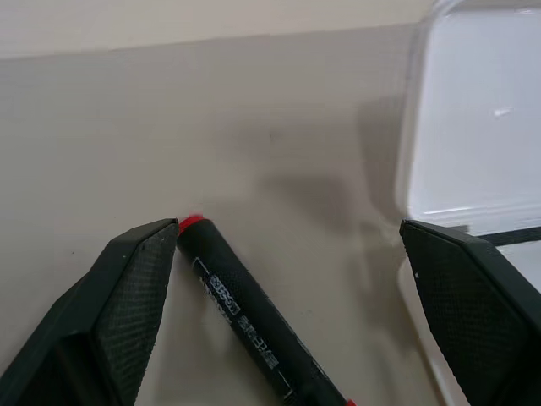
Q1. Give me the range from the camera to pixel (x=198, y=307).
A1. Approximately 4.8 inches

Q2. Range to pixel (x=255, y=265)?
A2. Approximately 5.1 inches

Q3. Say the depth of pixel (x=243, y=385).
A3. Approximately 4.2 inches

